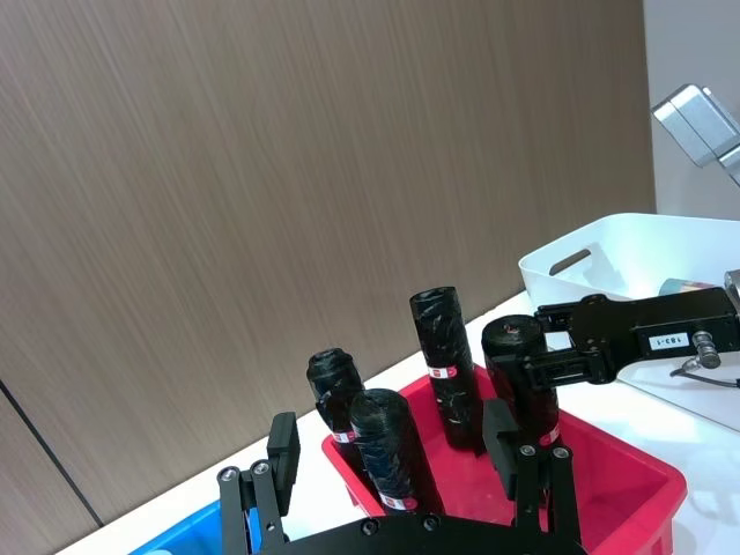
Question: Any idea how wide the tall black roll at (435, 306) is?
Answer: 4 cm

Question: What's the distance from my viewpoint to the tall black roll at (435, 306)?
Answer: 42 cm

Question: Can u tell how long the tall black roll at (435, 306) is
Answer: 16 cm

